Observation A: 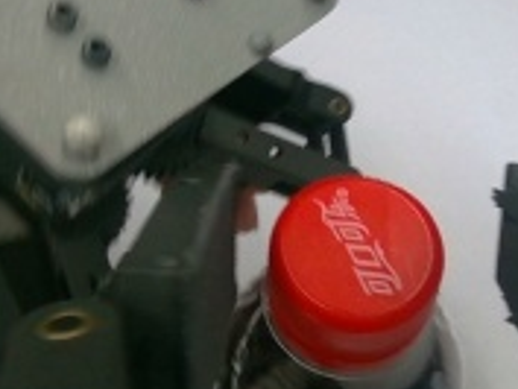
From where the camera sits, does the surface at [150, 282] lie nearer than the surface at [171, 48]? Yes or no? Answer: yes
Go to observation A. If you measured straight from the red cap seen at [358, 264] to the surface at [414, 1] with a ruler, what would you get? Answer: about 32.9 centimeters
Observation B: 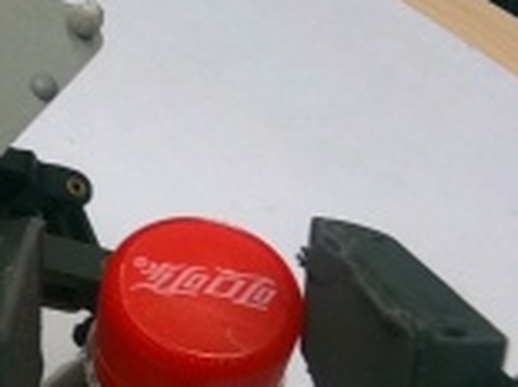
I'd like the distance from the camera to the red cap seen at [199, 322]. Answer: about 9.3 centimeters
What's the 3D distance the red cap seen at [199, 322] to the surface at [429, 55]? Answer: about 46.5 centimeters
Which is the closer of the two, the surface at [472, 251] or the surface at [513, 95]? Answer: the surface at [472, 251]
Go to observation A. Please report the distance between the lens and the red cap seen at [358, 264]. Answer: about 10.8 centimeters
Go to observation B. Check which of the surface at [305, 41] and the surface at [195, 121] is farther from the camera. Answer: the surface at [305, 41]
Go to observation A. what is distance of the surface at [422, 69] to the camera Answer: about 36.5 centimeters
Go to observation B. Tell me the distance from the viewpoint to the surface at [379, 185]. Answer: about 43.0 centimeters
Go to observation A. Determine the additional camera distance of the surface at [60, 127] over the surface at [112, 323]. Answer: about 2.8 centimeters
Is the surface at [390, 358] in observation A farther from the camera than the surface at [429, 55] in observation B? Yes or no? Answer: no
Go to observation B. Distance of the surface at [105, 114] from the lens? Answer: about 42.9 centimeters
